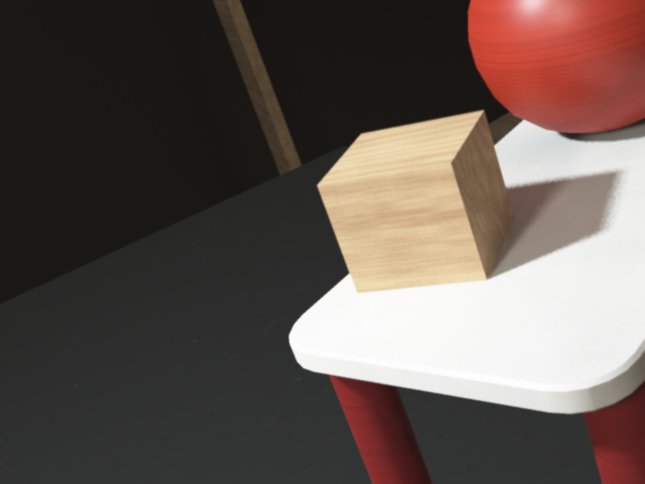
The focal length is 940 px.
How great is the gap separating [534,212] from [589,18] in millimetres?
60

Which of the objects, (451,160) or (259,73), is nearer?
(451,160)

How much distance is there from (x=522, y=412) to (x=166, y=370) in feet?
1.11

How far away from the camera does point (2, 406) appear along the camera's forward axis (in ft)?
2.80

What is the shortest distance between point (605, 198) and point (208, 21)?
9.379 ft

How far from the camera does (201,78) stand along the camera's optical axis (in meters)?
3.04

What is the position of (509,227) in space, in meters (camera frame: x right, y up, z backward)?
(0.056, 0.004, -0.282)

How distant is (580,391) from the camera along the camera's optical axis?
204 millimetres

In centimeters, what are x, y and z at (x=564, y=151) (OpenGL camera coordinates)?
(8.3, 3.1, -32.1)

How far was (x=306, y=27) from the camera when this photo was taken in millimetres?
3194

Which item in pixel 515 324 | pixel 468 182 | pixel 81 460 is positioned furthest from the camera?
pixel 81 460

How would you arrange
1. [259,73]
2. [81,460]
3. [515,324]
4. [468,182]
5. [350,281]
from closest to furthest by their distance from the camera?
[515,324] → [468,182] → [350,281] → [81,460] → [259,73]

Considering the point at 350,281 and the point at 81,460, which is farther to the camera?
the point at 81,460

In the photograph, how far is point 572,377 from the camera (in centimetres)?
20.7

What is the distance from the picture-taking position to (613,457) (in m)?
0.22

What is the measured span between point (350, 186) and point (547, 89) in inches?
3.15

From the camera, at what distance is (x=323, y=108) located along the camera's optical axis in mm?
3285

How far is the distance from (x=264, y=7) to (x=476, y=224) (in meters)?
2.96

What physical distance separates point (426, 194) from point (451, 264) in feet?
0.07

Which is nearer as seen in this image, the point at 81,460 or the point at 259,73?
the point at 81,460

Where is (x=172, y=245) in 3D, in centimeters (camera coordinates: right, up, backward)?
(-17.2, -0.4, -108.4)

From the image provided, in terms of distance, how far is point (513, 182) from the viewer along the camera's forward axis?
0.31 meters

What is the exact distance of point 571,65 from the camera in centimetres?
28.8
